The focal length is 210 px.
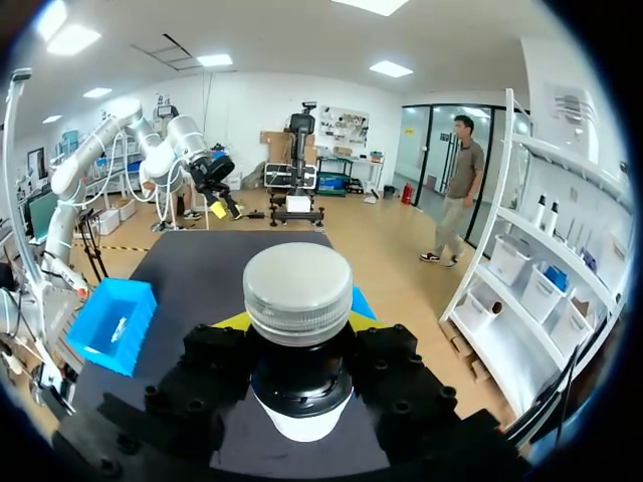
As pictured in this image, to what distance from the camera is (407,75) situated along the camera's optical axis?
267.7 centimetres

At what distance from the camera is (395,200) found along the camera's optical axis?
4.28m

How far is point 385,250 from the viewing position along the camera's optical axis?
2.36m

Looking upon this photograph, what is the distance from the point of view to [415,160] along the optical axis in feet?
13.08

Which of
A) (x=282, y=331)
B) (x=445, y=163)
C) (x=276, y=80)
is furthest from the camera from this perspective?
(x=276, y=80)

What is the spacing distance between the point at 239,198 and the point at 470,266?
3403 mm

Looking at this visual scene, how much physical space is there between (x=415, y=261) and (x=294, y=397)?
96.23 inches

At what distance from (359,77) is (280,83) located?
5.214 ft

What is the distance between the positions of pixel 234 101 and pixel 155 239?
10.184ft

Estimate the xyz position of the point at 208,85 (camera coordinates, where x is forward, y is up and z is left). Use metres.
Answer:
(3.180, 3.044, 2.063)

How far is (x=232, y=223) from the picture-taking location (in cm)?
263.8

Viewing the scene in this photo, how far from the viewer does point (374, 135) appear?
429.8 cm

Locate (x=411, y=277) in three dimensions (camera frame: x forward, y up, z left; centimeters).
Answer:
(191.8, -42.8, -101.3)

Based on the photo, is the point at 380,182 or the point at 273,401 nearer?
the point at 273,401

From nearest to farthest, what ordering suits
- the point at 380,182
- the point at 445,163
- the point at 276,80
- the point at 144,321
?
the point at 144,321 → the point at 445,163 → the point at 276,80 → the point at 380,182

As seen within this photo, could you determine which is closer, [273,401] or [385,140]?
[273,401]

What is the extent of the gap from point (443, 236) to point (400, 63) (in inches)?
106.20

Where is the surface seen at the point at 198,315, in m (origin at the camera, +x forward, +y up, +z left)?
(0.425, -0.191, 0.261)

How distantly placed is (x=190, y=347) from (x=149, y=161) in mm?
645

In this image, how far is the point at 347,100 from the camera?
12.627 feet

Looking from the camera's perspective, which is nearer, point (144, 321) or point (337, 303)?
point (337, 303)

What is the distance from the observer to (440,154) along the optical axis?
3.26 metres

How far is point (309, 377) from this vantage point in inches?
3.07
